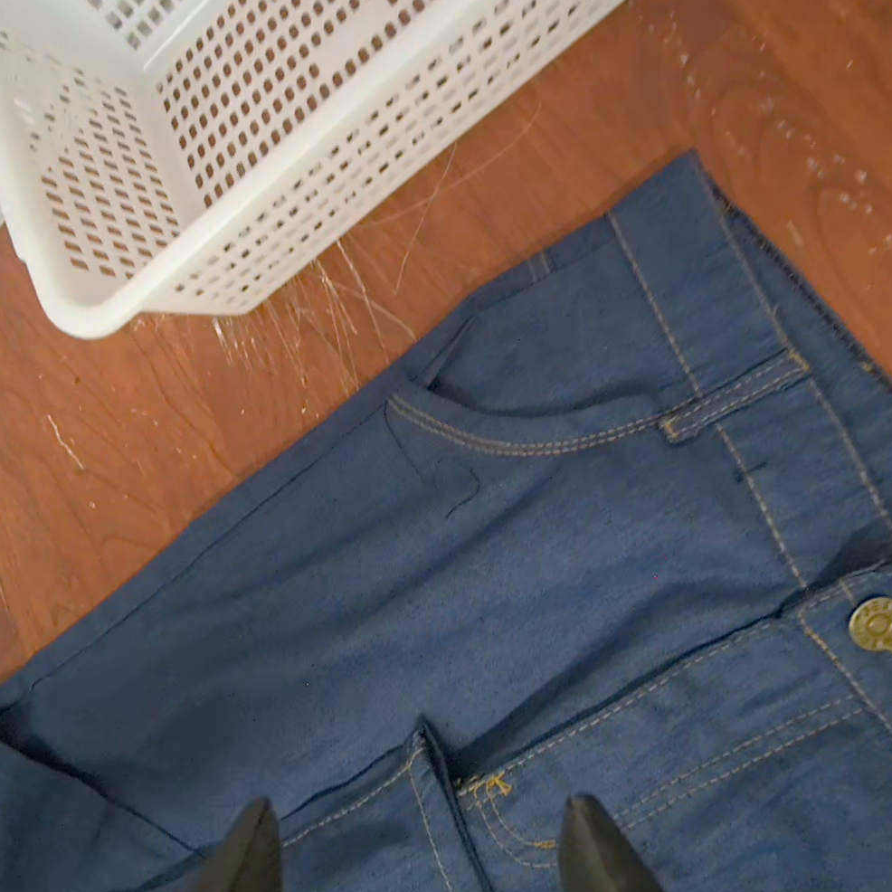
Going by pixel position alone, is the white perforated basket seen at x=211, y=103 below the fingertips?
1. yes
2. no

2

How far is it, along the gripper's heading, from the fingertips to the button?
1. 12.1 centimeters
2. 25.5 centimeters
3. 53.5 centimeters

1

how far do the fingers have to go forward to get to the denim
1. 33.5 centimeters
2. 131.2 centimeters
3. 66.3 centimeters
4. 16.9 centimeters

4

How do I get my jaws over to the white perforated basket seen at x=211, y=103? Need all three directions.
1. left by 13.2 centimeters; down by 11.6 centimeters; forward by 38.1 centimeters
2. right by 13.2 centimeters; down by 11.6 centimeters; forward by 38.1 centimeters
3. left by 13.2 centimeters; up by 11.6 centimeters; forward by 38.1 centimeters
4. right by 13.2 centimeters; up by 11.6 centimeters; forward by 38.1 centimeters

3

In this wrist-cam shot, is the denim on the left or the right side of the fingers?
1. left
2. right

2

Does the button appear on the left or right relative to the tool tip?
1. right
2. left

1

